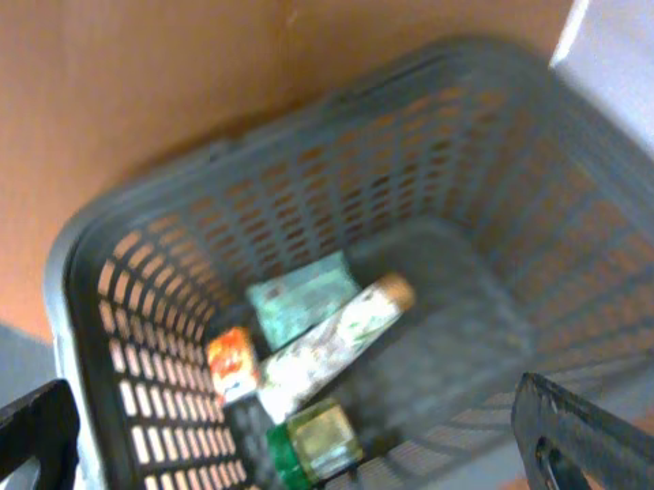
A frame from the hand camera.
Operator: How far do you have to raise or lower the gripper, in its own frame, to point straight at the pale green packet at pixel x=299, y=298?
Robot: 0.219 m down
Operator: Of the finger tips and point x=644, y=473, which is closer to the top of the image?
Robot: the finger tips
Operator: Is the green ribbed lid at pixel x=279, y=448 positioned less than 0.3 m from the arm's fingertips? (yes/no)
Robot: no
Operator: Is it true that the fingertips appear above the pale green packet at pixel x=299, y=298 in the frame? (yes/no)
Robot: no
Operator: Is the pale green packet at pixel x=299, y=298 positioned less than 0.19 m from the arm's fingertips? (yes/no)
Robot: no
